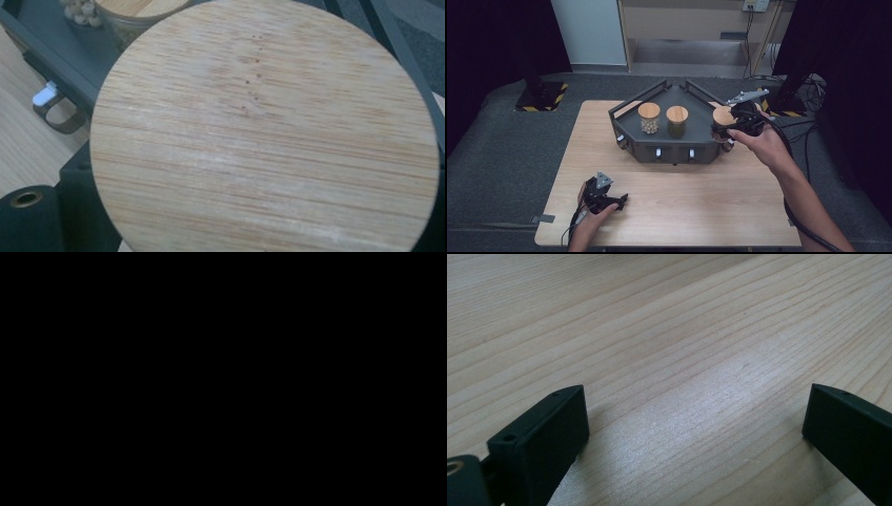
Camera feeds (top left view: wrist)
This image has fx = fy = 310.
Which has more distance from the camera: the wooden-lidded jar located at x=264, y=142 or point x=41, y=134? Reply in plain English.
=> point x=41, y=134
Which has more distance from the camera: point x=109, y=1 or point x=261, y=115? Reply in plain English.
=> point x=109, y=1
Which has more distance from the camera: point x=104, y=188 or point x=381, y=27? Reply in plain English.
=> point x=381, y=27
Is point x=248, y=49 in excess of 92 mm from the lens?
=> No.
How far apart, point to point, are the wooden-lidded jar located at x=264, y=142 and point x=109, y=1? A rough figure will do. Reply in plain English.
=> Close to 155 mm.
